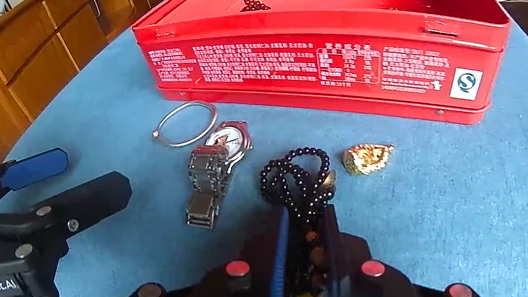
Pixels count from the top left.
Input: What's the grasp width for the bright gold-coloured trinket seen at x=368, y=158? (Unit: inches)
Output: about 1.0 in
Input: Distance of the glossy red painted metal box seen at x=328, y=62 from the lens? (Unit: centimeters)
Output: about 15.3 cm
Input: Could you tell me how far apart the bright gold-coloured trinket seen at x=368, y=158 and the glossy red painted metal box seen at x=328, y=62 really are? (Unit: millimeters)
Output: about 56 mm
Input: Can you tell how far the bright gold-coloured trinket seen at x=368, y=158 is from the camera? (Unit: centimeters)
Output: about 14.6 cm
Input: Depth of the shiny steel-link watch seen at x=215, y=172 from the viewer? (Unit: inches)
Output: about 5.5 in
